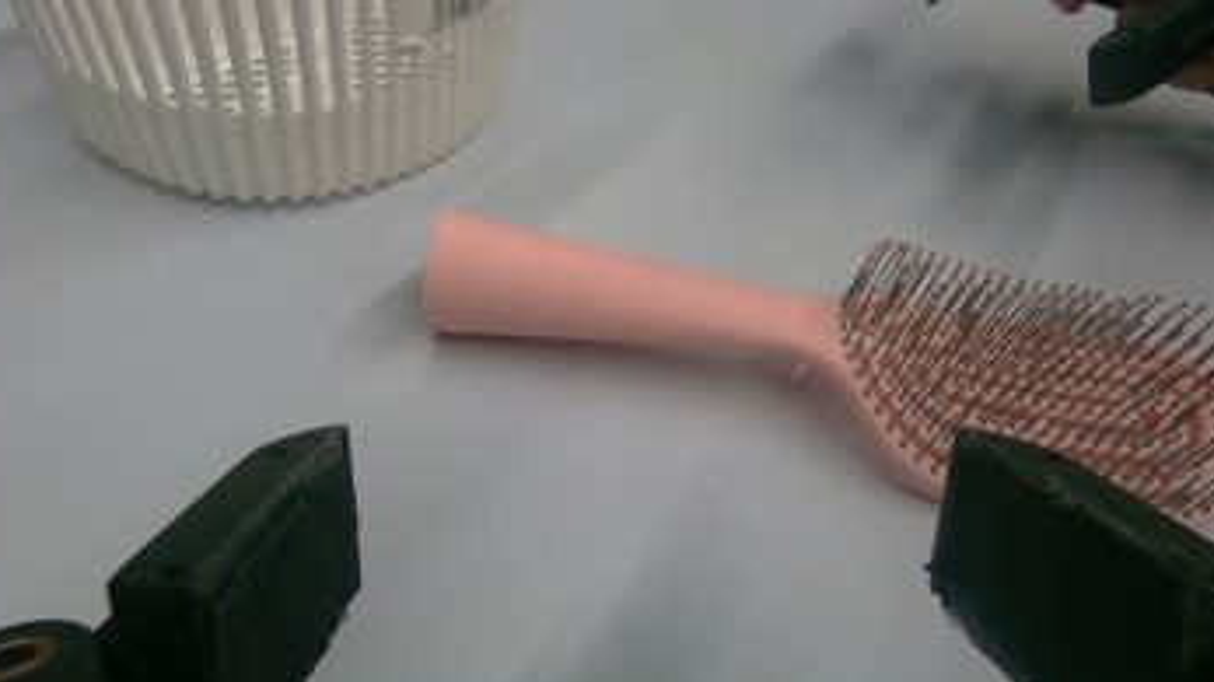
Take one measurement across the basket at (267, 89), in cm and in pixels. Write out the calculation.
Real size ~ 12.9 cm
Opposite edges: (57, 101), (498, 101)
Size in pixels = 498 - 57 = 441 px
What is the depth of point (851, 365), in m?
0.195
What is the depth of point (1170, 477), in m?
0.194
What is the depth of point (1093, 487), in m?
0.078
